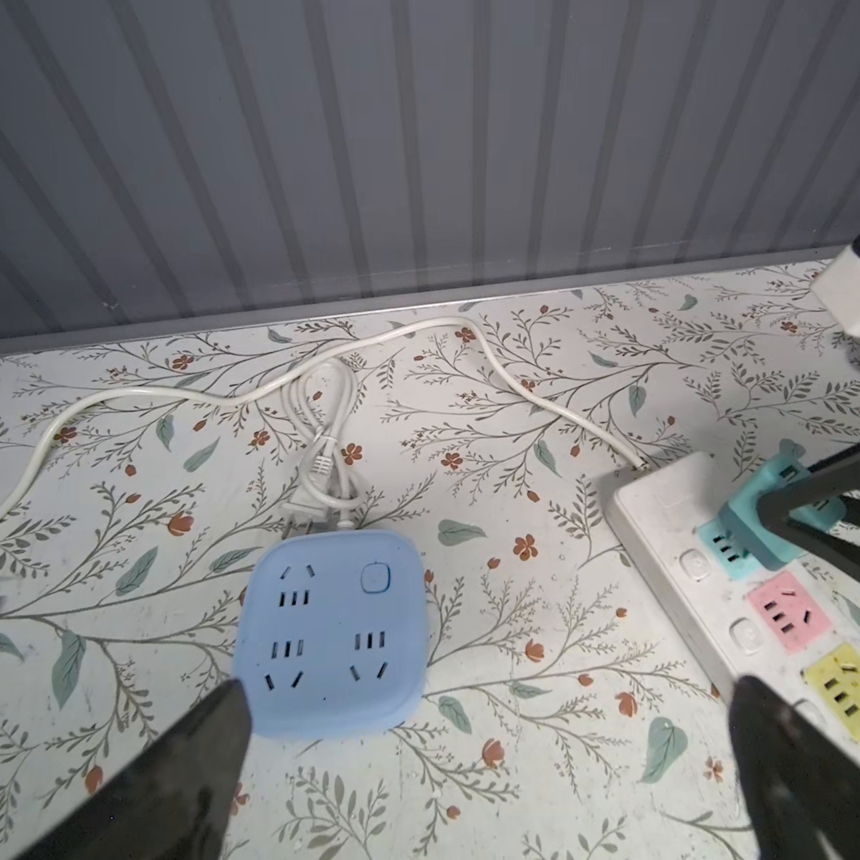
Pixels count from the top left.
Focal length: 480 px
From the camera's view, to reach the white power strip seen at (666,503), which way must the blue square socket block seen at (332,643) travel horizontally? right
Take the white power strip as the reference point: in the frame, is the blue square socket block seen at (332,643) up or down from it? down
Does forward motion of 6 cm put the gripper's fingertips on the near side of the point level with the blue square socket block seen at (332,643)? yes
Does moving the gripper forward 30 cm result in the fingertips passing the white power strip? yes
